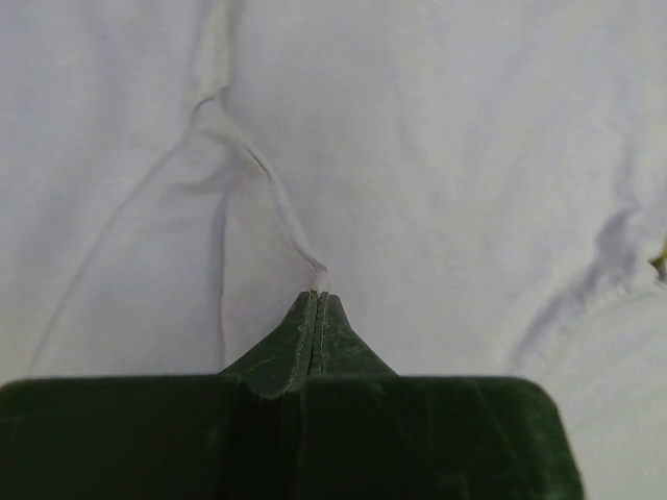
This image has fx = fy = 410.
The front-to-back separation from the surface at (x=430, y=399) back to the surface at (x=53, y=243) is 13.9 centimeters.
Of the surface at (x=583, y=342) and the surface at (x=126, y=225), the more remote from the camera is the surface at (x=583, y=342).
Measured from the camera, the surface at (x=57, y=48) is 15.9 centimeters away.
